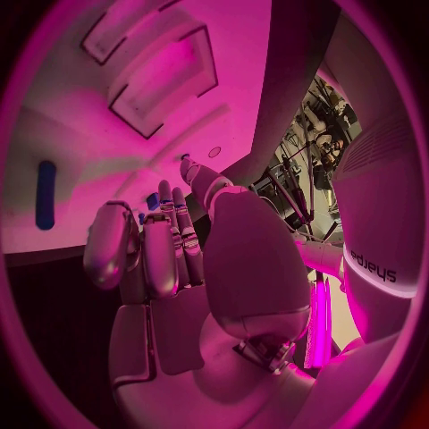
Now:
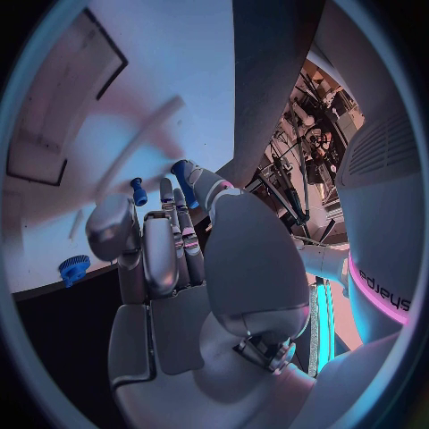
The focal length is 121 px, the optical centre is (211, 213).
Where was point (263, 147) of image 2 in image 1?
[274, 147]
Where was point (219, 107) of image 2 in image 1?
[247, 113]
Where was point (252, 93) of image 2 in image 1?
[270, 105]
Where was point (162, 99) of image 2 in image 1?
[217, 104]
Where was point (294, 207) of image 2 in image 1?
[300, 207]
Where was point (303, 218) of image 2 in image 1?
[307, 218]
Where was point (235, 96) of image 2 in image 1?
[259, 106]
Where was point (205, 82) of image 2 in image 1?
[242, 97]
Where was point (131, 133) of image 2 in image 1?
[193, 121]
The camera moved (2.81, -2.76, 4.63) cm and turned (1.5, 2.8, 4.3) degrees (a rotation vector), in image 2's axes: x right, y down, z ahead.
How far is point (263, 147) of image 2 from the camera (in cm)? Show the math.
Same point in image 1: (274, 147)
Lens distortion: too large to triangulate
Depth by eye ≈ 29.4 cm
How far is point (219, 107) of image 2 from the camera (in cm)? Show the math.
Same point in image 1: (247, 113)
Lens distortion: too large to triangulate
Depth by eye ≈ 10.4 cm
